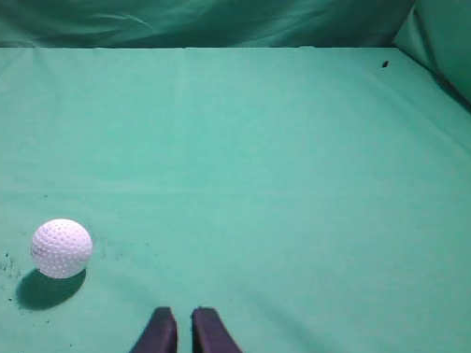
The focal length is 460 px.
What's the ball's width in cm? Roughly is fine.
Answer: 4cm.
